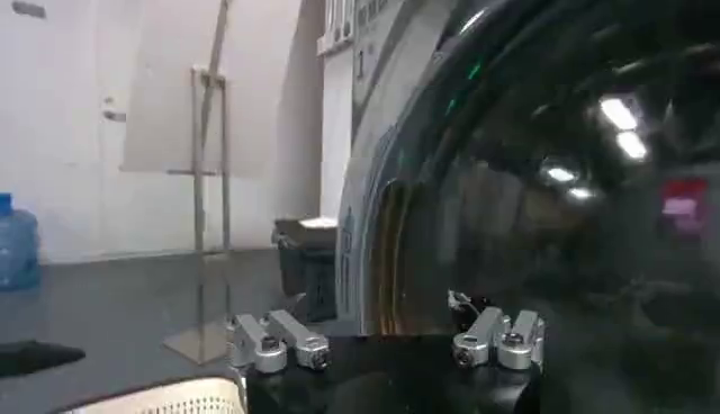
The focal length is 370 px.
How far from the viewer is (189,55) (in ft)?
3.428

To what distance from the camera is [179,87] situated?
1042 mm

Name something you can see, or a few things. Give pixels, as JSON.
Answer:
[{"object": "metal stand", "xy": [201, 201]}]
